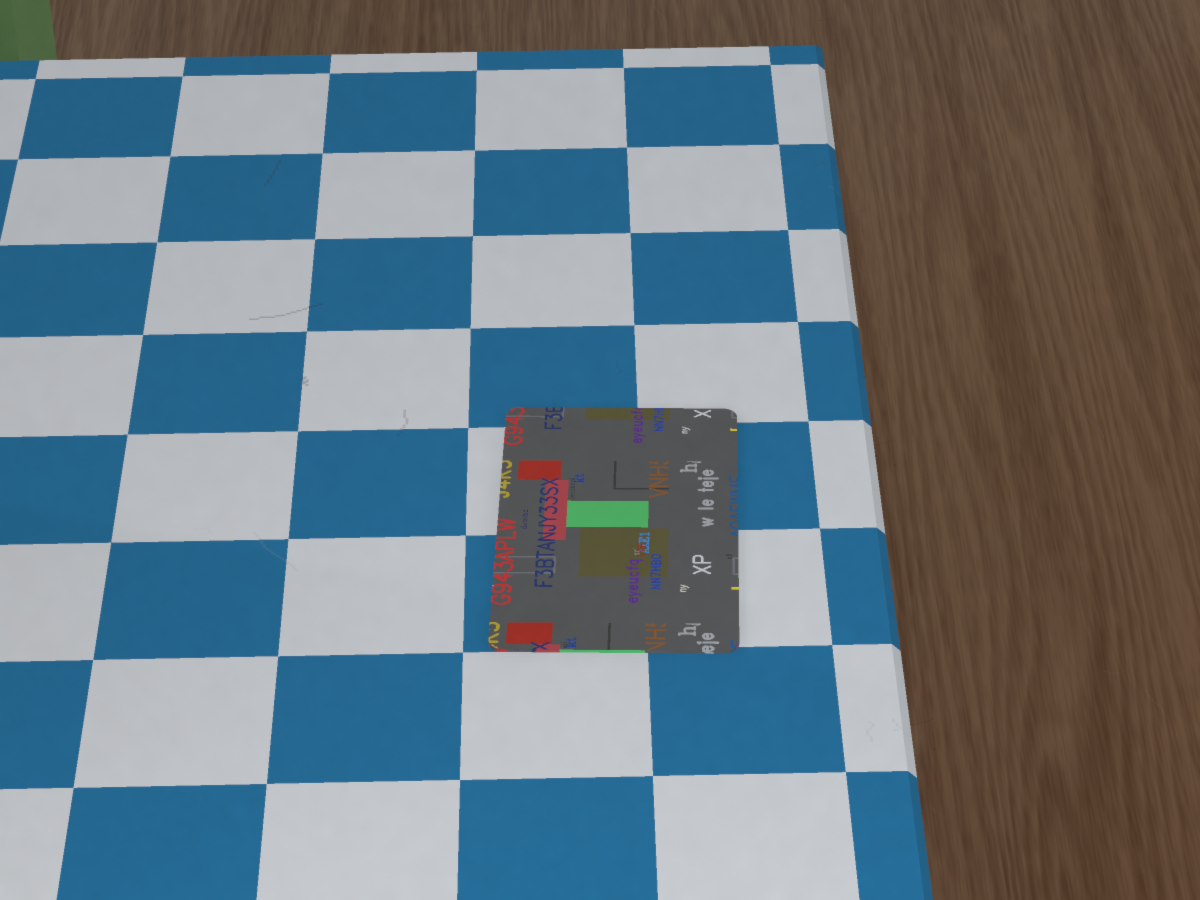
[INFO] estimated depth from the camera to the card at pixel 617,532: 76.1 cm
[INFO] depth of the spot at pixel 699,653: 72.9 cm
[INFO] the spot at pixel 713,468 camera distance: 77.9 cm
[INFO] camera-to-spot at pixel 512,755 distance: 70.5 cm
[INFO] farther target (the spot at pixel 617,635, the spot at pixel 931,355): the spot at pixel 931,355
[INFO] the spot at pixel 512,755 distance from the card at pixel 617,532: 7.5 cm
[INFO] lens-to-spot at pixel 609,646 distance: 73.0 cm
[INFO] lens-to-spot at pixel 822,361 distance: 81.2 cm
